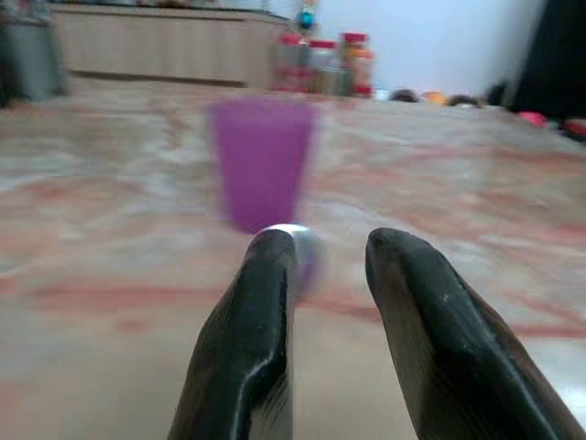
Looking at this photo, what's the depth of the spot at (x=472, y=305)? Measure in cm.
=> about 6.3 cm
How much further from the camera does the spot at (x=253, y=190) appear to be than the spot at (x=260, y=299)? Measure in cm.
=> about 17.2 cm
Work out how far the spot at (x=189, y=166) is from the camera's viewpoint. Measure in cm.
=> about 37.4 cm
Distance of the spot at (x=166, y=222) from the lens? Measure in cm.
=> about 26.8 cm
